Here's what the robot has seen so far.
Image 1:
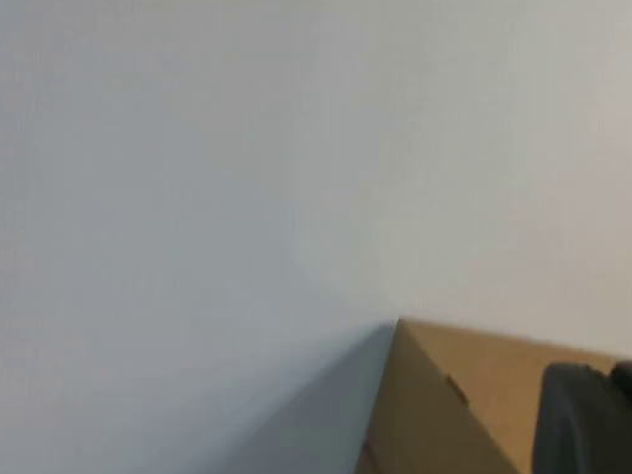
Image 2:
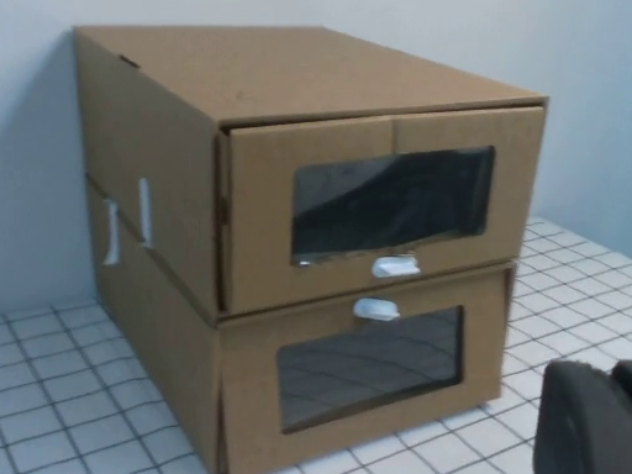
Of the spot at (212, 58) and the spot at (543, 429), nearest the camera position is the spot at (543, 429).
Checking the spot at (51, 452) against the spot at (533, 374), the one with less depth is the spot at (51, 452).
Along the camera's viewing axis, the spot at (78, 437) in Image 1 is 640 mm out.
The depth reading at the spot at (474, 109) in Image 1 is 592 mm.
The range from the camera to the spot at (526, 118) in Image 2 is 547 mm.
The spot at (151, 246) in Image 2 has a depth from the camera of 577 mm.
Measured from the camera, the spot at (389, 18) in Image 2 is 821 mm away.
